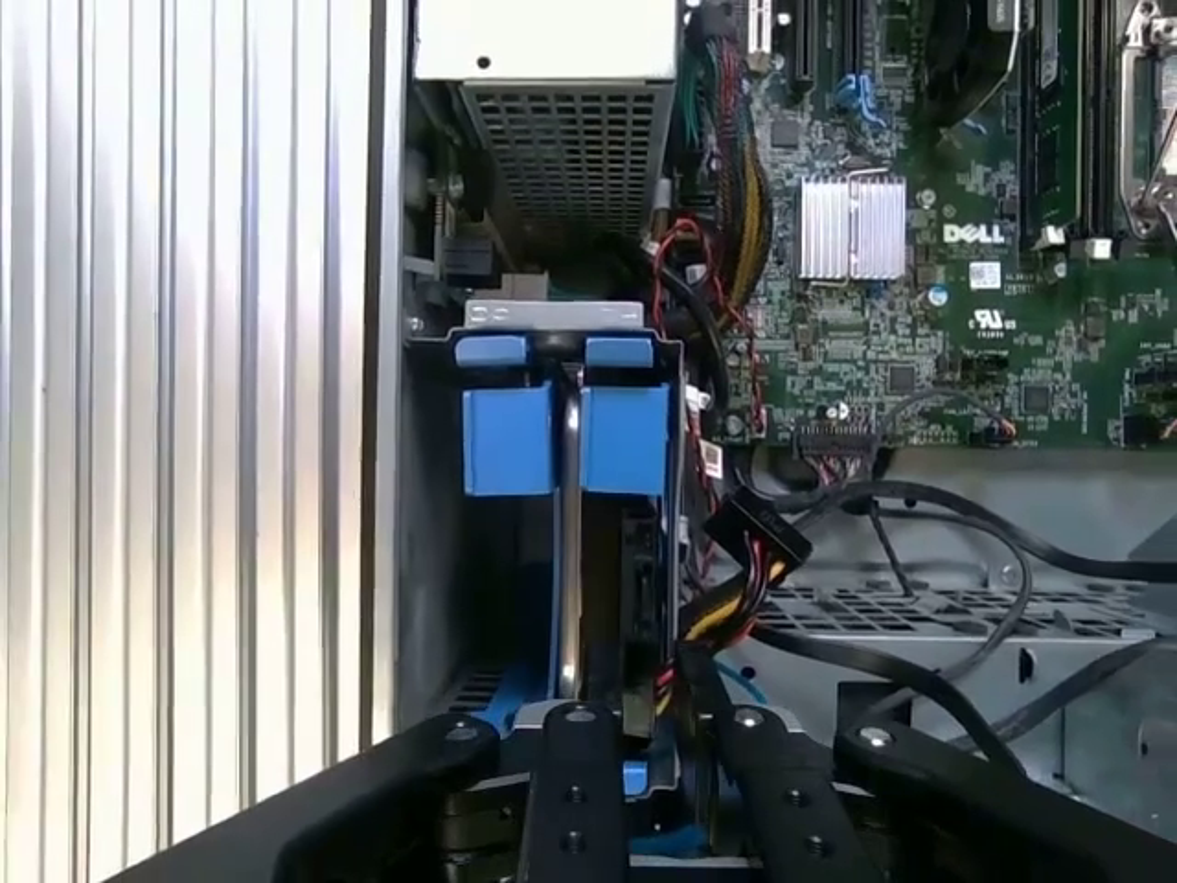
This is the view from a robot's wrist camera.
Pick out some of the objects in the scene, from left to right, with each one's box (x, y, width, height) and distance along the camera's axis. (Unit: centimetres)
1. corrugated metal panel: [0, 0, 370, 883], 33.7 cm
2. silver heat sink: [414, 0, 266, 235], 18.1 cm
3. black cable: [658, 261, 74, 153], 23.7 cm
4. green motherboard: [723, 0, 454, 449], 31.3 cm
5. black cable: [725, 445, 104, 68], 31.8 cm
6. black cable: [752, 625, 272, 149], 20.9 cm
7. silver heat sink: [798, 175, 109, 106], 30.9 cm
8. black cable: [866, 510, 168, 207], 23.4 cm
9. black cable: [868, 386, 142, 83], 31.0 cm
10. black cooling fan: [923, 0, 101, 129], 25.8 cm
11. black cable: [949, 636, 228, 115], 21.4 cm

